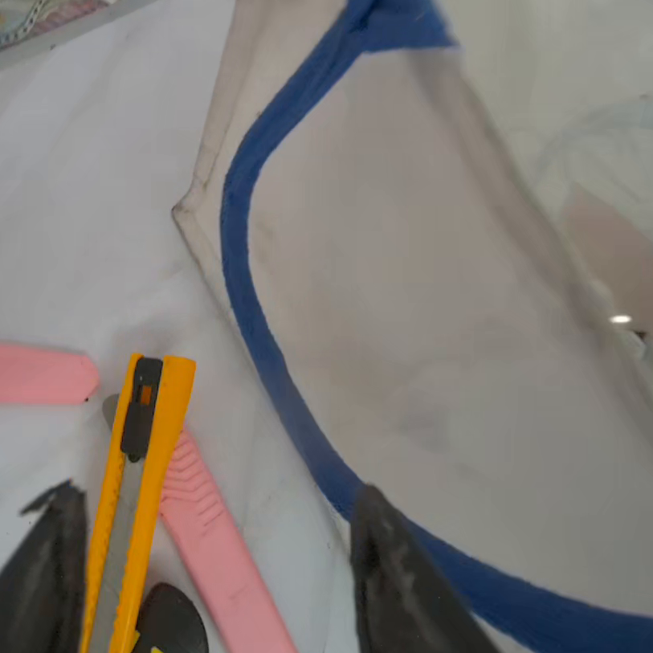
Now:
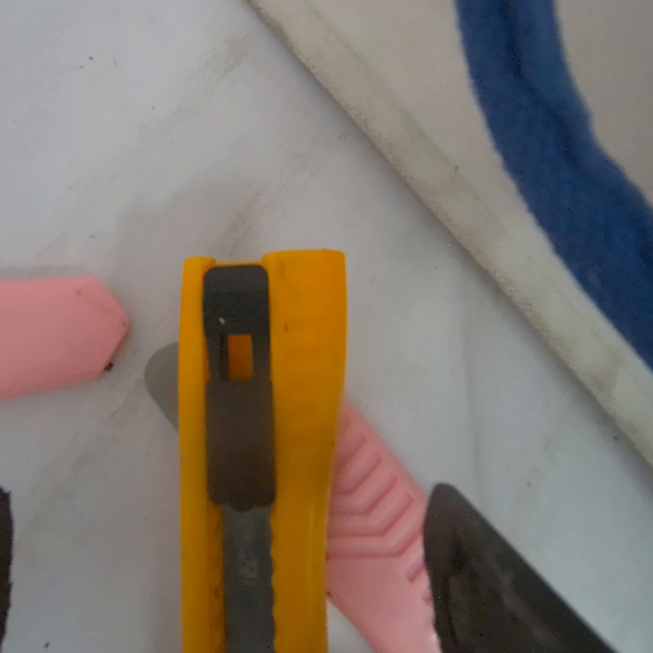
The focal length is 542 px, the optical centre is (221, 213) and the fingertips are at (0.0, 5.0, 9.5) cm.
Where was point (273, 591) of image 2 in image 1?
[136, 504]
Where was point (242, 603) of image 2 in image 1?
[122, 506]
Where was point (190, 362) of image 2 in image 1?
[125, 392]
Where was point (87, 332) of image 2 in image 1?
[81, 381]
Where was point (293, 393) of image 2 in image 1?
[163, 414]
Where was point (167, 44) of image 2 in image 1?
[145, 257]
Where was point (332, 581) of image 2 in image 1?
[164, 509]
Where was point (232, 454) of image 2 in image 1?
[132, 435]
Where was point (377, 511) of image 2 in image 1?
[190, 481]
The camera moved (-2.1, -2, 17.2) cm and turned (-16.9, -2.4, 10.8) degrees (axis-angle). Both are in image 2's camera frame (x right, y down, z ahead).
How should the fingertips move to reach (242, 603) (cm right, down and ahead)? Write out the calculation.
In image 1: (122, 506)
Lens distortion: small
With the camera's turn undone = (122, 506) rotated by (16.9, 2.4, -10.8) degrees = (191, 333)
Parallax in y = 333 - 603 = -270 px
Pixels from centre = 333 - 213 = 120 px
Depth = (focal length × move down - pixels from centre × move ahead) / parallax = (542 × (-2) - 120 × 17.2) / (-270) = (-1084 - 2064) / (-270) = -3148 / (-270) = 11.7 cm
Right of the camera ≈ 0.5 cm
Down from the camera ≈ 7.9 cm
Offset = (right, down, depth) - fingertips = (0.5, 7.9, 11.7) - (0.0, 5.0, 9.5) = (0.5, 2.9, 2.2) cm
If I closed now, would that point be between the fingertips? no
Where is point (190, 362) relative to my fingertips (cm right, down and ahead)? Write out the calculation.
In image 1: (125, 392)
Lens distortion: small, but non-square pixels can throw off triangulation
Depth ≈ 10.9 cm
Right of the camera ≈ -0.6 cm
Down from the camera ≈ 2.8 cm
Offset = (right, down, depth) - fingertips = (-0.6, 2.8, 10.9) - (0.0, 5.0, 9.5) = (-0.6, -2.2, 1.4) cm
If I closed now, would that point be between the fingertips? no
